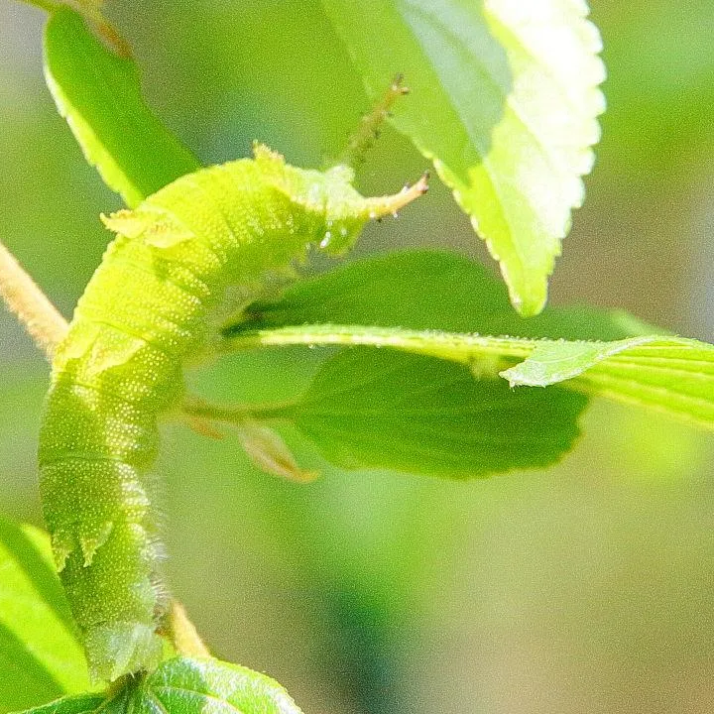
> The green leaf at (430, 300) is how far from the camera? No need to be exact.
10 centimeters
